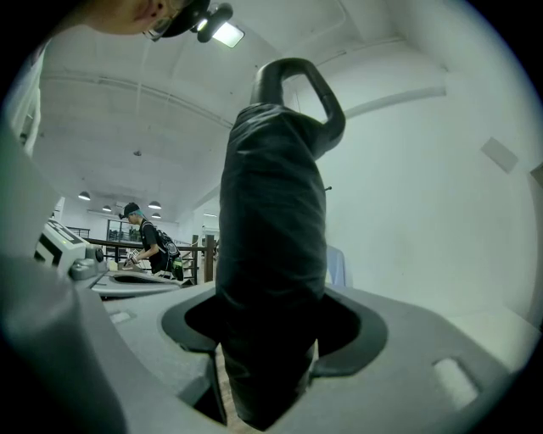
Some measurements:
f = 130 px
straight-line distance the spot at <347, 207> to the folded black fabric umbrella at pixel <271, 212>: 86 cm
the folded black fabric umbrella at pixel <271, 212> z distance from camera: 6 cm
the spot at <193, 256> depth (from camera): 261 cm
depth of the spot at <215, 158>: 286 cm
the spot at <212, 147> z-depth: 307 cm
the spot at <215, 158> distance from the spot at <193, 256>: 243 cm
